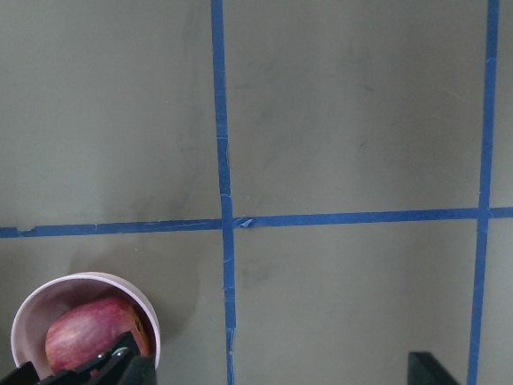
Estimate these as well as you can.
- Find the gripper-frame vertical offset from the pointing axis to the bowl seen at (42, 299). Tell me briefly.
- Move the gripper 30 millimetres down.
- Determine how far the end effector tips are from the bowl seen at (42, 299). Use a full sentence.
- The separation between the fingertips and the bowl seen at (42, 299) measures 254 millimetres.
